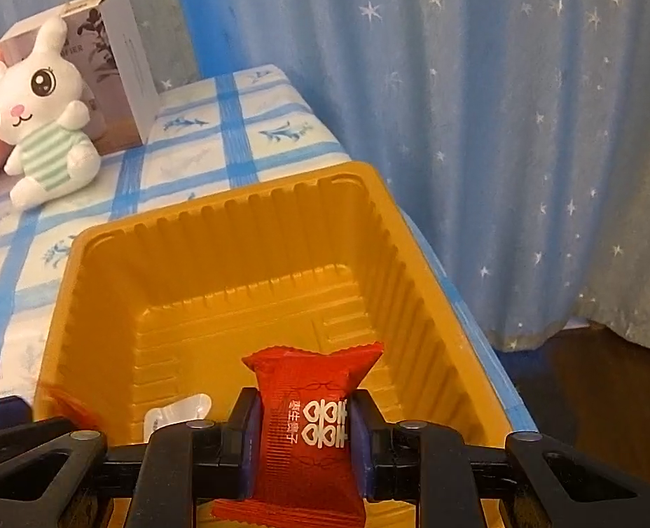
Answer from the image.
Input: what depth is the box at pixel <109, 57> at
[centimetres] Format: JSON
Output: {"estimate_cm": 52.0}
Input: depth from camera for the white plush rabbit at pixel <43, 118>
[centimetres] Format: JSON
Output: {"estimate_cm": 47.2}
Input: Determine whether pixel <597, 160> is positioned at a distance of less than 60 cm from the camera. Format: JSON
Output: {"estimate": false}
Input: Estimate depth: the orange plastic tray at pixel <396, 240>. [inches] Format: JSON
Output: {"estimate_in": 11.5}
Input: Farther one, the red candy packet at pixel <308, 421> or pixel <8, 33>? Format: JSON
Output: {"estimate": "pixel <8, 33>"}
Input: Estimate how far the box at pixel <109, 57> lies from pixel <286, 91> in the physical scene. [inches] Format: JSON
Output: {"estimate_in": 9.2}
